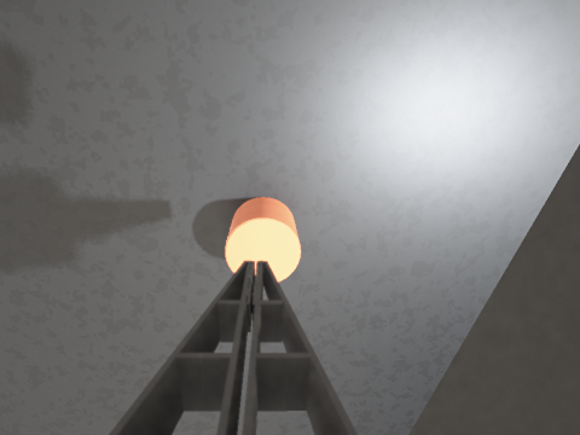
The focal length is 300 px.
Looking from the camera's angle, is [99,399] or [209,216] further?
[99,399]

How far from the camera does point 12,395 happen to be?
0.872ft

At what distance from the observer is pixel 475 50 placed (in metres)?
0.19

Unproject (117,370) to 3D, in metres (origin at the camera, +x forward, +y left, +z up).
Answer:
(0.264, 0.155, -0.137)

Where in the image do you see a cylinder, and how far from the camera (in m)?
(264,237), 0.181 m

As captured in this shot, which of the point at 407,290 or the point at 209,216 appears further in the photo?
the point at 407,290

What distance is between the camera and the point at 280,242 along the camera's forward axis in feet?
0.60

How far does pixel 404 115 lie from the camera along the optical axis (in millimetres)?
203

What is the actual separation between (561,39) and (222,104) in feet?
0.71

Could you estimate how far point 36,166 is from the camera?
0.640 ft

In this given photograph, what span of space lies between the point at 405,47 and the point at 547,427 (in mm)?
613

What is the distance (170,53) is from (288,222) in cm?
12.4

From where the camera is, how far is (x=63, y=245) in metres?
0.22

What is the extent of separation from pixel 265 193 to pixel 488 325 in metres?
0.62

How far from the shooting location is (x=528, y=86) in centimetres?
20.2

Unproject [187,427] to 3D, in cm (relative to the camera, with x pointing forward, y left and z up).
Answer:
(29.7, 10.3, -21.0)

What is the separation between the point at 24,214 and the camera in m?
0.21
